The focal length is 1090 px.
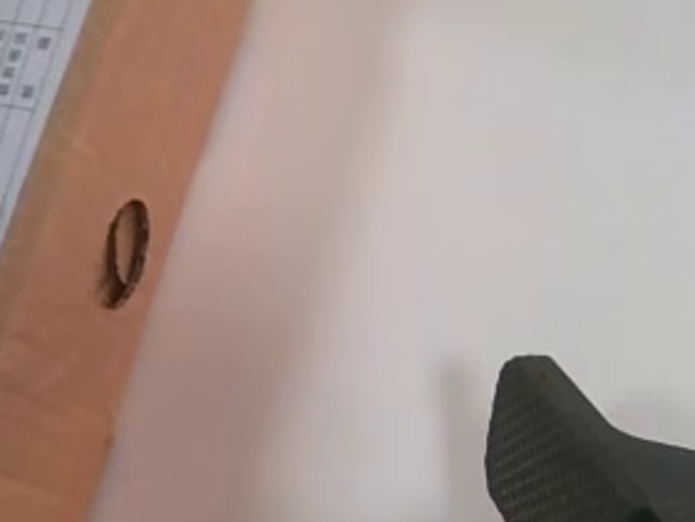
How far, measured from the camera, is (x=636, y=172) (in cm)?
18.9

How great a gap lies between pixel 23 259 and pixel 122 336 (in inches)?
1.65

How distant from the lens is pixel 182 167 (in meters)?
0.190

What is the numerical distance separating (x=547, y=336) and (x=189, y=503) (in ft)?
0.211

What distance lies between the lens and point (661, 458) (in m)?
0.129

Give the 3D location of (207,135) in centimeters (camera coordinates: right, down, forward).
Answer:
(-2.6, -2.3, 20.1)

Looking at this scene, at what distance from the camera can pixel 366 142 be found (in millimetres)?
197

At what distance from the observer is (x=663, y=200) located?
0.616 feet

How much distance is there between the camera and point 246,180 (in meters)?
0.198

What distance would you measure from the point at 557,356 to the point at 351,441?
0.035 metres

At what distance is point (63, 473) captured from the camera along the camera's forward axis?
0.552 feet

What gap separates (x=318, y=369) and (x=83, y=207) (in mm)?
54

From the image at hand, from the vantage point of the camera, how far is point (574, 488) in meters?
0.132

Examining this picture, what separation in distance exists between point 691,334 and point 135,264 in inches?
3.42

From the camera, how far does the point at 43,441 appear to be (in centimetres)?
15.8

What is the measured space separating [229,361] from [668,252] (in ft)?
0.235

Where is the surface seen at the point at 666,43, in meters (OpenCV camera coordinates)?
(0.050, -0.035, 0.195)

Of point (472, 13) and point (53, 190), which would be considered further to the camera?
point (472, 13)

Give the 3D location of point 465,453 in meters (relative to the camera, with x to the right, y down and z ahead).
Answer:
(0.018, 0.031, 0.181)
